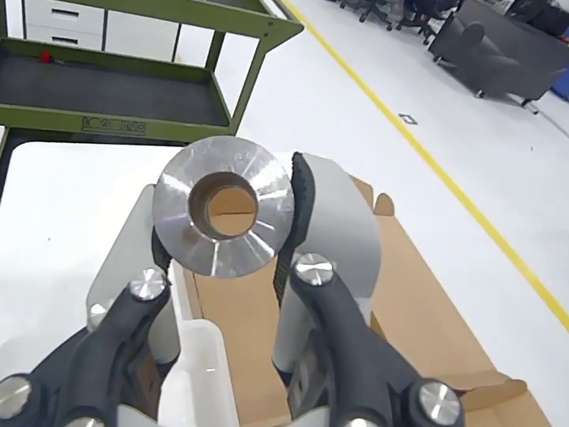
Input: So how far is the green cart at pixel (43, 91) from the silver disc at pixel (209, 167)? Roughly is fine. Answer in a sentence.
Output: The silver disc at pixel (209, 167) lies at a distance from the green cart at pixel (43, 91) of about 105 cm.
Input: Ignore everything else; how wide is the silver disc at pixel (209, 167)? Roughly is fine. Answer in a sentence.
Output: From the image, the width of the silver disc at pixel (209, 167) is estimated at 4 cm.
